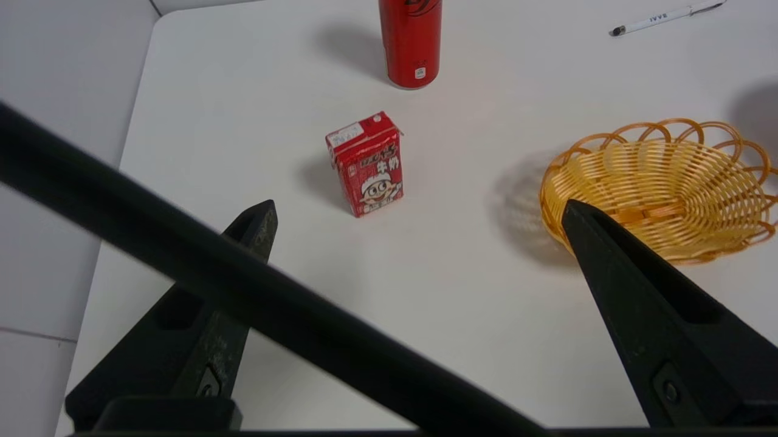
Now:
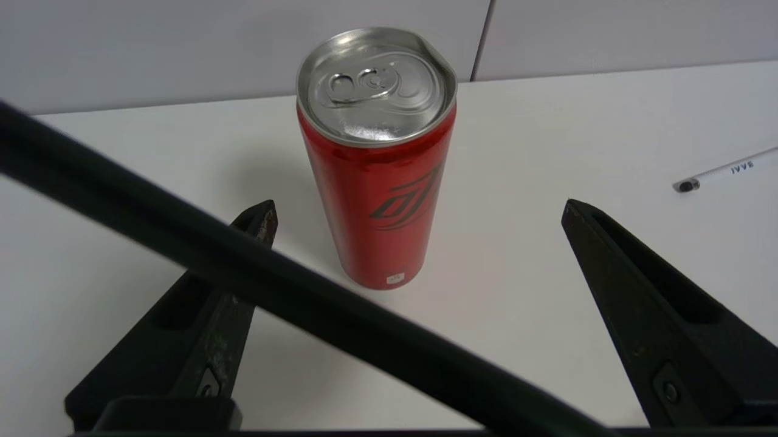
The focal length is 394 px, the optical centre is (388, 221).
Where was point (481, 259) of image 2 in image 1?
[474, 73]
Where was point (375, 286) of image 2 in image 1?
[407, 83]
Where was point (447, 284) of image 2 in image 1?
[452, 86]
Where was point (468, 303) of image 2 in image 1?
[464, 94]
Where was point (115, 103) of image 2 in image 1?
out of view
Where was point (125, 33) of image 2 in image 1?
out of view
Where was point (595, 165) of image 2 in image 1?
[556, 21]
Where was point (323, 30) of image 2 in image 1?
out of view
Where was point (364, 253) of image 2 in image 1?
[401, 43]
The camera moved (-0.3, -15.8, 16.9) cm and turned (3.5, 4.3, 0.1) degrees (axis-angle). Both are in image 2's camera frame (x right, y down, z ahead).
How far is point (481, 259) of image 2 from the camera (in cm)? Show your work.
Same point in image 1: (474, 73)
Lens distortion: small
Without the rotation = (474, 73) rotated by (-3.5, -4.3, -0.1) degrees = (442, 102)
Disparity in y = 102 − 259 = -157 px
Pixels from centre = 102 − 221 = -119 px
Depth = (focal length × move down − pixels from centre × move ahead) / disparity = (394 × (-15.8) − (-119) × 16.9) / (-157) = (-6225.2 − (-2011.1)) / (-157) = -4214.1 / (-157) = 26.8 cm
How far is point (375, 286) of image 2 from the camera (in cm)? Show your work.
Same point in image 1: (407, 83)
Lens distortion: small
Without the rotation = (407, 83) rotated by (-3.5, -4.3, -0.1) degrees = (377, 110)
Disparity in y = 110 − 286 = -176 px
Pixels from centre = 110 − 221 = -111 px
Depth = (focal length × move down − pixels from centre × move ahead) / disparity = (394 × (-15.8) − (-111) × 16.9) / (-176) = (-6225.2 − (-1875.9)) / (-176) = -4349.3 / (-176) = 24.7 cm
